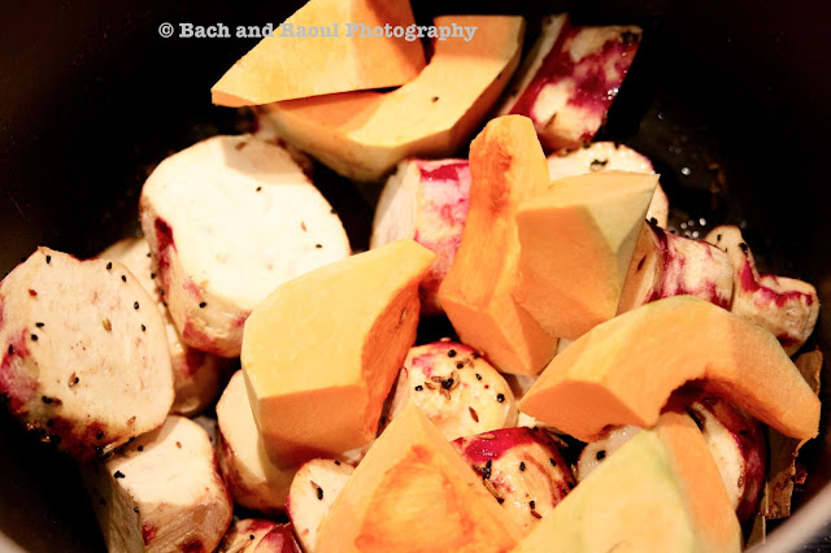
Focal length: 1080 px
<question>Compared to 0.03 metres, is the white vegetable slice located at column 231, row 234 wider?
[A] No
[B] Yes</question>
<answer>B</answer>
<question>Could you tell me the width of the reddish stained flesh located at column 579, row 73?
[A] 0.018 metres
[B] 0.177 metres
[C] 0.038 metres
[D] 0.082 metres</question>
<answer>C</answer>
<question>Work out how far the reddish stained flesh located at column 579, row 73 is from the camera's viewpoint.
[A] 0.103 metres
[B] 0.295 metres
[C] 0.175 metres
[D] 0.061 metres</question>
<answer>B</answer>
